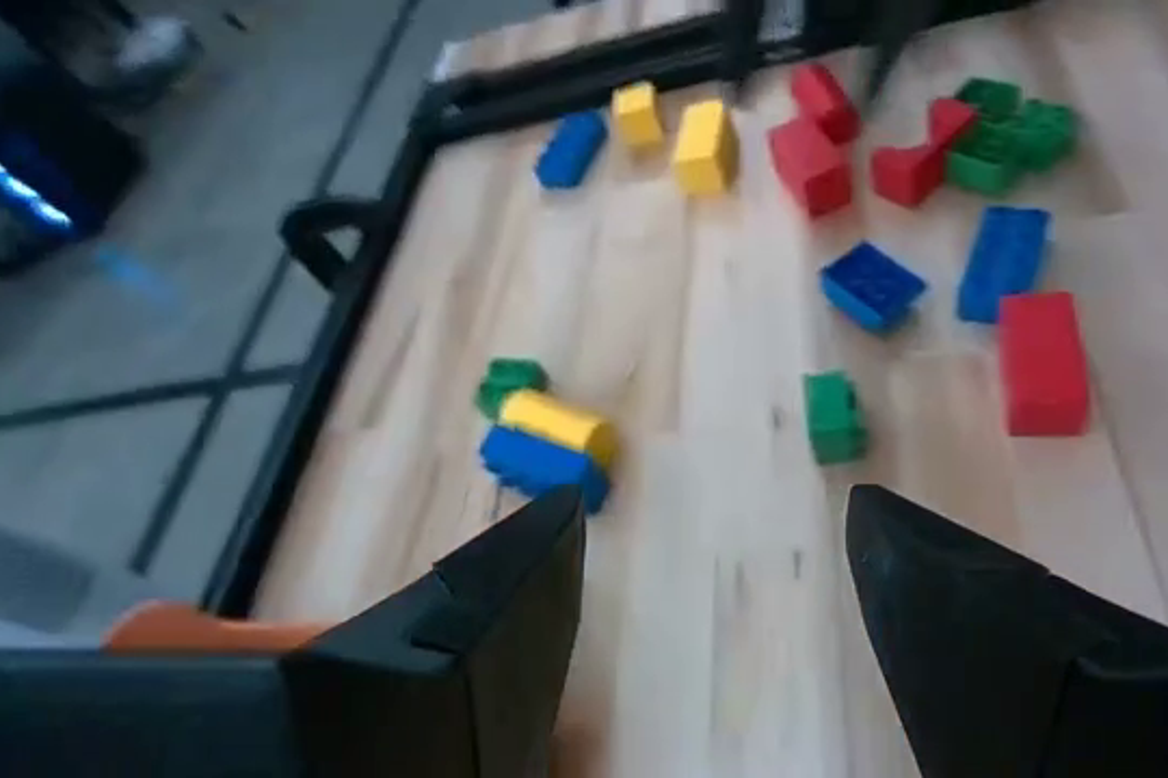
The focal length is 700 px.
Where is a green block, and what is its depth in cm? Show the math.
Location: (838, 435)
Opposite edges: (826, 375), (842, 462)
Apparent size = sqrt((842 - 826)^2 + (462 - 375)^2) = 88 px
Physical size: about 4.1 cm
Distance = focal length * physical size / apparent size = 700 * 4.1 / 88 = 32.6 cm
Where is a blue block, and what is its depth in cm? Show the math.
Location: (1006, 251)
Opposite edges: (972, 255), (1038, 275)
Apparent size = sqrt((1038 - 972)^2 + (275 - 255)^2) = 69 px
Physical size: about 3.2 cm
Distance = focal length * physical size / apparent size = 700 * 3.2 / 69 = 32.5 cm
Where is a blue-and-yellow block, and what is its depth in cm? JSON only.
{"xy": [578, 139], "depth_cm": 53.4}
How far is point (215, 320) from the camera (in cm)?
217.9
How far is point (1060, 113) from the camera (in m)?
0.391
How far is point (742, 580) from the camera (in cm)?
31.6
